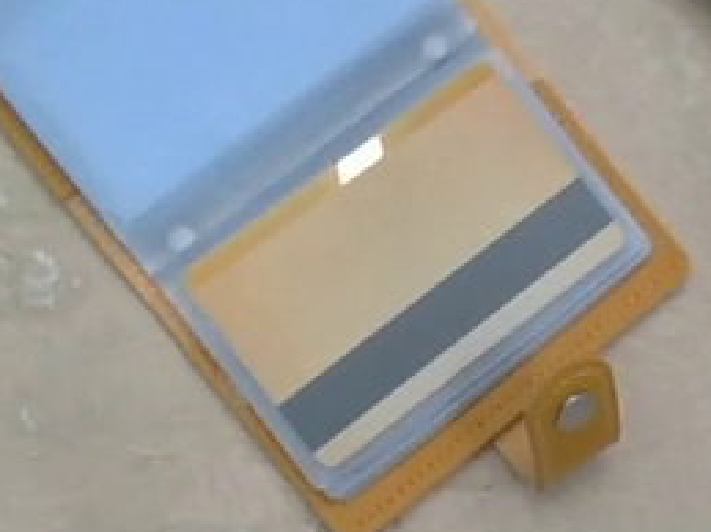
Q1. i need the depth for pixel [237, 451]
No need to be exact.
A1. Close to 27 cm.

Q2. Find the distance between pixel [70, 127] and the camera. No need to be exact.
A2. Around 28 cm.

Q3. Work out how far pixel [701, 456] is from pixel [20, 393]. No need to be exact.
A3. Roughly 16 cm in a straight line.

Q4. What's the camera's distance to pixel [20, 393]? No need to be exact.
A4. I'd say 28 cm.

Q5. From pixel [476, 508], how far is pixel [70, 127]? No need to be exact.
A5. 12 cm

Q6. What depth would a depth sensor at the camera report for pixel [308, 415]? No need to be exact.
A6. Looks like 27 cm.

Q7. How far apart, point to point, are pixel [308, 415] and pixel [487, 508]? No need to be exact.
A7. I'd say 5 cm.

